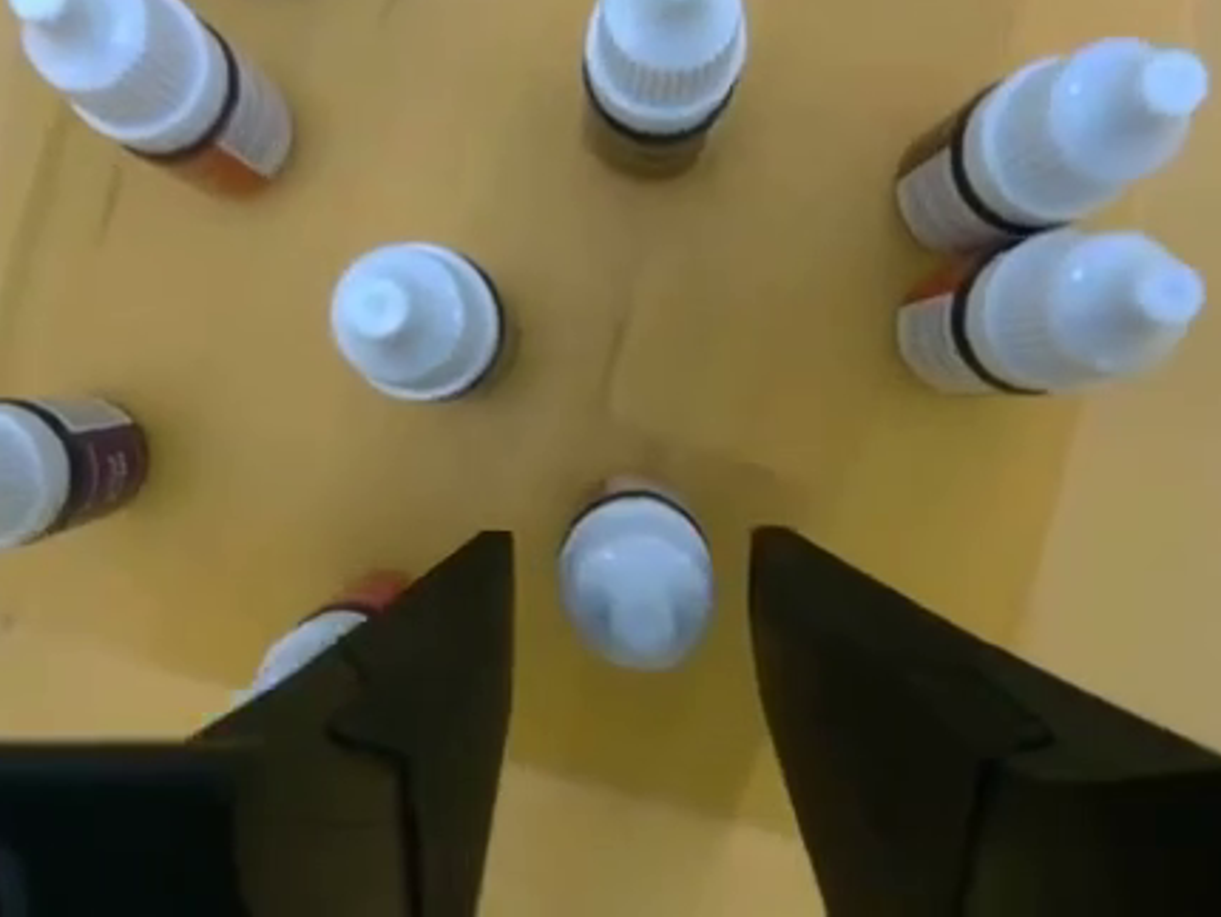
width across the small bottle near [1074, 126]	0.017 metres
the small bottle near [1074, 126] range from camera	0.091 metres
